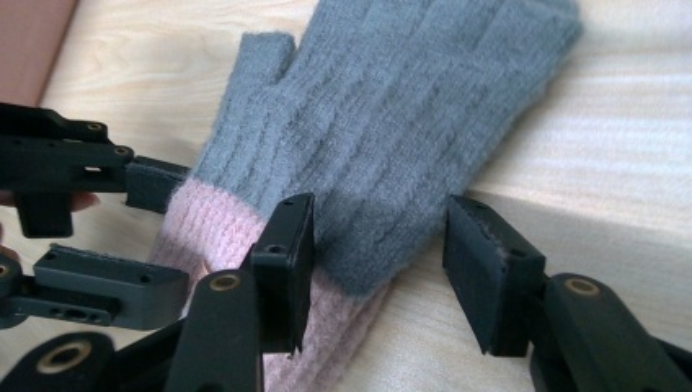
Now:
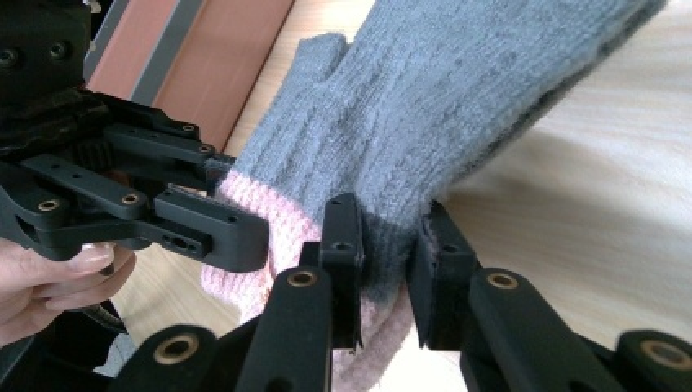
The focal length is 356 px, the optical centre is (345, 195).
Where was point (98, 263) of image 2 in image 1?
out of view
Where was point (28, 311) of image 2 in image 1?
out of view
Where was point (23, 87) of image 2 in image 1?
out of view
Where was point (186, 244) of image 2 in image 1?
moved
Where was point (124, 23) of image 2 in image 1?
out of view
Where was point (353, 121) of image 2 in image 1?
moved
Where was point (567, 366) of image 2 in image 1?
on the gripper
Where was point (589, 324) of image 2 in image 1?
hidden
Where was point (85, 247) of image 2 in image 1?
out of view
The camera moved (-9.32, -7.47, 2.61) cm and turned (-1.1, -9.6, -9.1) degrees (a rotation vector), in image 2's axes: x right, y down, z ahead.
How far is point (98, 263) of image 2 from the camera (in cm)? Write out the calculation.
Same point in image 1: out of view, so can't triangulate
Depth by eye ≈ 14.5 cm
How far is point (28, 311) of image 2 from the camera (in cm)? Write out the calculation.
Same point in image 1: out of view, so can't triangulate
Depth by eye ≈ 17.8 cm
